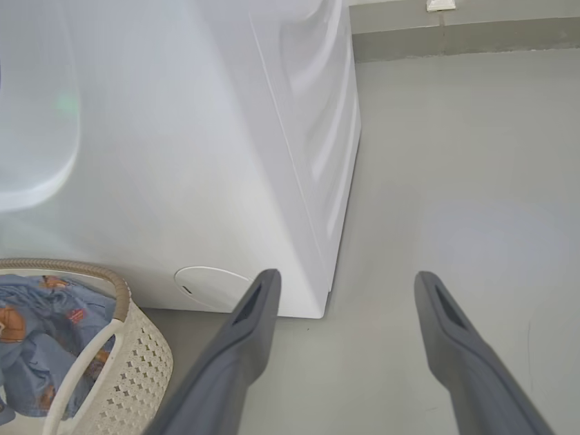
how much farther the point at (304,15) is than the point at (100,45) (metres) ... 0.11
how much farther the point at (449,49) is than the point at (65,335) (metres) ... 0.38
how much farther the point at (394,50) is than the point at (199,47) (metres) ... 0.62
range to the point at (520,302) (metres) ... 0.36
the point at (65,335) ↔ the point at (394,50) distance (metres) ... 0.84
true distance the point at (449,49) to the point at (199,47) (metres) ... 0.79
